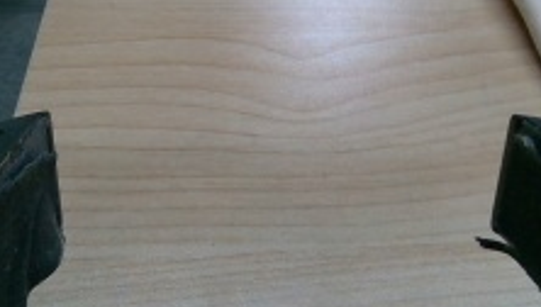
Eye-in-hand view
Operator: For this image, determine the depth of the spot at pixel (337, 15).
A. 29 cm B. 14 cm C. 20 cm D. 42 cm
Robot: C. 20 cm
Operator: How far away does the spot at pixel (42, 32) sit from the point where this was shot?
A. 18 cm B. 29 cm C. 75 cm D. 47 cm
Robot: A. 18 cm
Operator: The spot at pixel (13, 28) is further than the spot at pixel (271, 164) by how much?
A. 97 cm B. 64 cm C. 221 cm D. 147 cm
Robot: A. 97 cm
